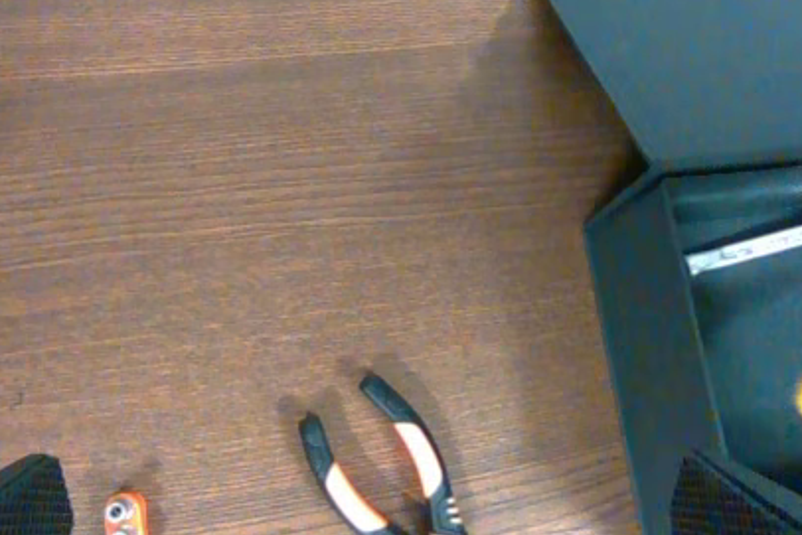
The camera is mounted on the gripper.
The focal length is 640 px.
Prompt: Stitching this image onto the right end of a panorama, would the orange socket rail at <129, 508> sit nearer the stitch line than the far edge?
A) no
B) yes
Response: B

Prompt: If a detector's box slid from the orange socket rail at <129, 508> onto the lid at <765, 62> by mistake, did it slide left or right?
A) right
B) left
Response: A

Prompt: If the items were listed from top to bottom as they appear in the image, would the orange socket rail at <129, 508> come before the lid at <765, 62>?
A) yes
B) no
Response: B

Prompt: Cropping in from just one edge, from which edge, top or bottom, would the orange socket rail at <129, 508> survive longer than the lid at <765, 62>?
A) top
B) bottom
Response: A

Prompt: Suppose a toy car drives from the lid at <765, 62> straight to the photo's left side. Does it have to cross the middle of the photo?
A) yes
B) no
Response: A

